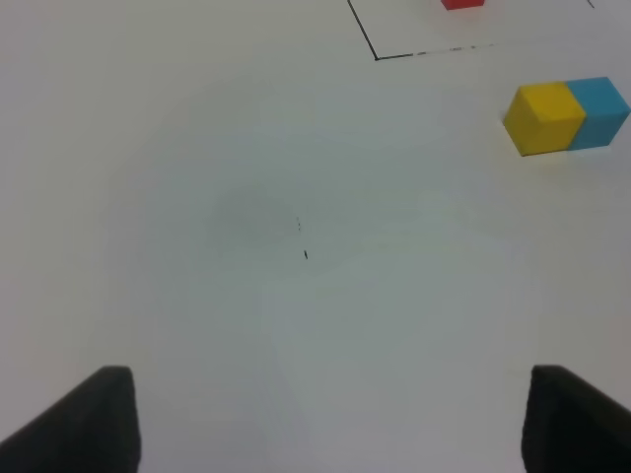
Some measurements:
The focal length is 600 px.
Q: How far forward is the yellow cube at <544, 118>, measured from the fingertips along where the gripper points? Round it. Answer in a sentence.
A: Ignoring sideways offset, the yellow cube at <544, 118> is ahead of the fingertips along the tool axis by 34 centimetres.
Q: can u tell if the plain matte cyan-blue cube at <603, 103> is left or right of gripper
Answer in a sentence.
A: Relative to the end effector, the plain matte cyan-blue cube at <603, 103> falls on the right.
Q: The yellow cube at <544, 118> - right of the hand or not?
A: yes
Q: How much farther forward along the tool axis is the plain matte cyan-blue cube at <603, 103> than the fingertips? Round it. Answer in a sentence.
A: The axial distance from the jaws to the plain matte cyan-blue cube at <603, 103> is 36 centimetres.
